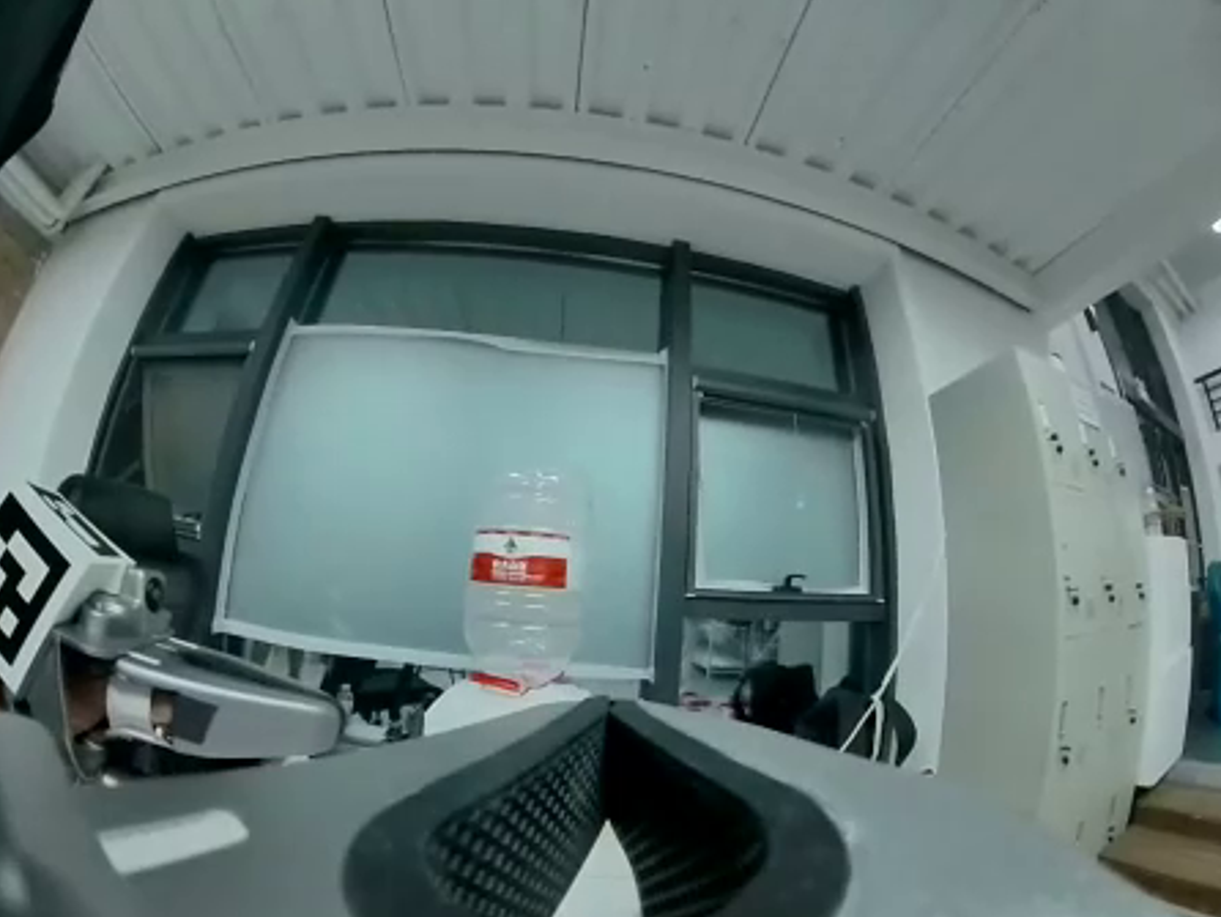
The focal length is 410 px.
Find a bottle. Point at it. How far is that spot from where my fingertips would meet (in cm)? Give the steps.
Where the fingertips would meet: pixel (587, 696), depth: about 10.7 cm
Bottle: pixel (521, 595), depth: about 71.4 cm
Ahead = object depth - fingertip depth = 71.4 - 10.7 = 60.7 cm
Right of the fingertips: about -15.5 cm
Down from the fingertips: about 11.4 cm
Straight-line distance = sqrt(ahead^2 + right^2 + down^2) = sqrt(60.7^2 + (-15.5)^2 + 11.4^2) = 63.7 cm
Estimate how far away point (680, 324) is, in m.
1.521
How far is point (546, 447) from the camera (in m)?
1.443
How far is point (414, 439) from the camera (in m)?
1.383
